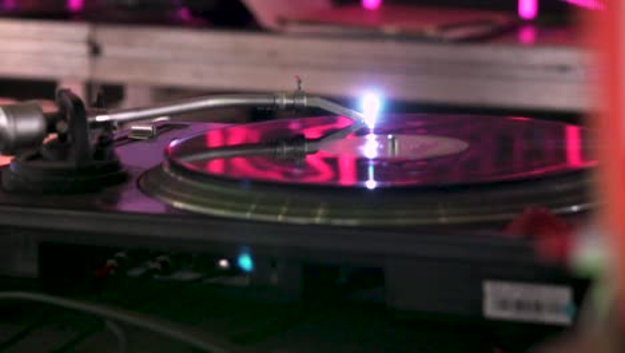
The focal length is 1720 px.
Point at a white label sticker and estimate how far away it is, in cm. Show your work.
Position in the image: (528, 302)
Edge pixels: (484, 297), (574, 308)
Apparent size = sqrt((574 - 484)^2 + (308 - 297)^2) = 91 px
Physical size ≈ 5.4 cm
Depth = focal length * physical size / apparent size = 1720 * 5.4 / 91 = 102.1 cm
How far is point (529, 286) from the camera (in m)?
1.020
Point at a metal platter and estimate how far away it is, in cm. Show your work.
Position in the image: (379, 170)
Edge pixels: (139, 182), (592, 166)
Apparent size = sqrt((592 - 139)^2 + (182 - 166)^2) = 453 px
Physical size ≈ 30.6 cm
Depth = focal length * physical size / apparent size = 1720 * 30.6 / 453 = 116.2 cm
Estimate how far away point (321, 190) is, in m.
1.099
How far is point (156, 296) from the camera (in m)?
1.178
